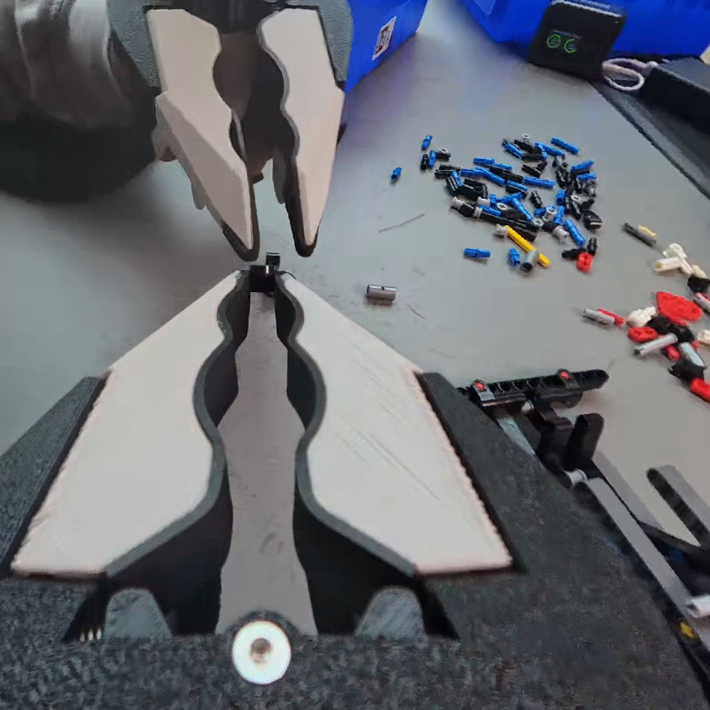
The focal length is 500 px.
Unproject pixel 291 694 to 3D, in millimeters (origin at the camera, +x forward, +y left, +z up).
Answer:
(51, 7, -33)

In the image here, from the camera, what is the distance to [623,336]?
332 mm

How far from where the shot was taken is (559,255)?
1.207ft

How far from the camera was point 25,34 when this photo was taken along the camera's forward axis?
0.245m

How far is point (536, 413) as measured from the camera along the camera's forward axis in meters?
0.272

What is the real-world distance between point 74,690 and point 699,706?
6.3 cm

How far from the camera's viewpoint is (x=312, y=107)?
174 mm

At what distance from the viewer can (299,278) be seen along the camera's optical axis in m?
0.301

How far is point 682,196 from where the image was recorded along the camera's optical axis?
451 mm

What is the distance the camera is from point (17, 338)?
0.751 feet

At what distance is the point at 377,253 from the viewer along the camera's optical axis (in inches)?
12.97

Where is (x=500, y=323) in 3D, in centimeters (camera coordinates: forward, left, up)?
(31.5, -8.0, 2.1)

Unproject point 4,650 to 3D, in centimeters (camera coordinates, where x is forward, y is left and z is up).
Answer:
(5.1, 3.9, -3.2)
